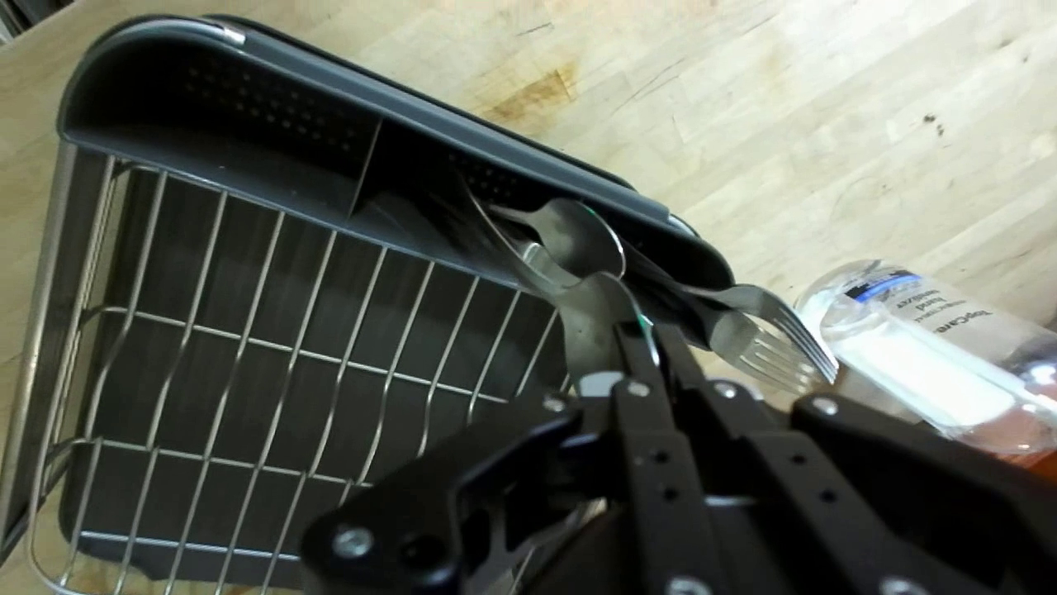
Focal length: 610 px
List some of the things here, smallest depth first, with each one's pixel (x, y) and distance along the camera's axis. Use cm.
1. metal fork: [734, 337], 32.2 cm
2. dish drying rack: [251, 309], 36.4 cm
3. clear plastic bottle: [984, 376], 40.8 cm

